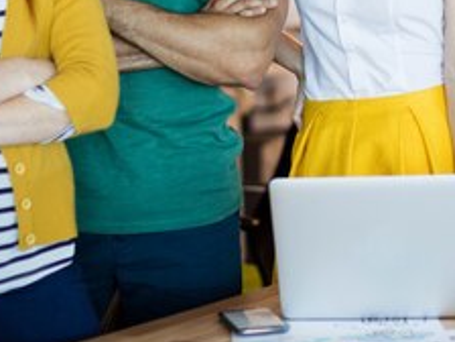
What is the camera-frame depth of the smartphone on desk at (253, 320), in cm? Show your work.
Edge pixels: (222, 323), (284, 320)
Actual span across the view: about 8.9 cm
Span in the image = sqrt((284 - 222)^2 + (323 - 320)^2) = 62 px
Focal length: about 1480 px
Distance from the camera = focal length * actual span / span in the image = 1480 * 8.9 / 62 = 212.5 cm
